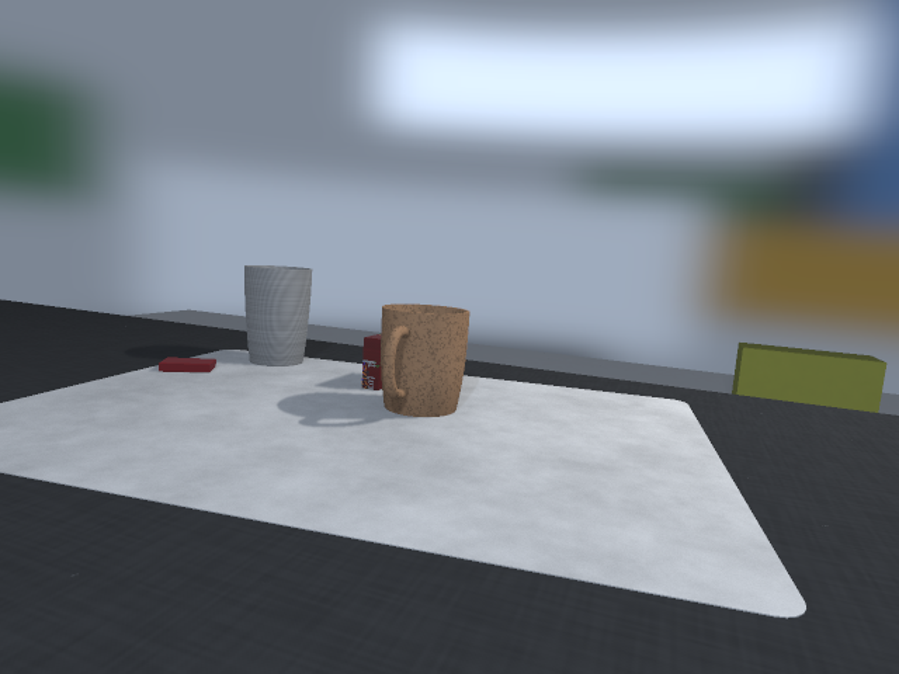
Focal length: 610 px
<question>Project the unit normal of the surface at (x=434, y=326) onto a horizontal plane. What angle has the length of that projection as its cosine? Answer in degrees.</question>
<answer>around 0 degrees</answer>
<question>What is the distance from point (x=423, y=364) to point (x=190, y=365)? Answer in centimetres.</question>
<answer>around 28.7 cm</answer>
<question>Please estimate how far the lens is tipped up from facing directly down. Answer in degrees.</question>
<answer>around 82 degrees</answer>
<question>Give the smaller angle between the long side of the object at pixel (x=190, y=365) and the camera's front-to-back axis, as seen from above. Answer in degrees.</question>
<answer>around 80 degrees</answer>
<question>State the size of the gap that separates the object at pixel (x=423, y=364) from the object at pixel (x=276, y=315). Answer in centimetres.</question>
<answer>around 17.4 cm</answer>
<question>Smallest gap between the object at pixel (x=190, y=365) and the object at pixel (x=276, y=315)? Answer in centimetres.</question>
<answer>around 4.5 cm</answer>
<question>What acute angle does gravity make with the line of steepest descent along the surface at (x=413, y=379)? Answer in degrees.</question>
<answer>around 4 degrees</answer>
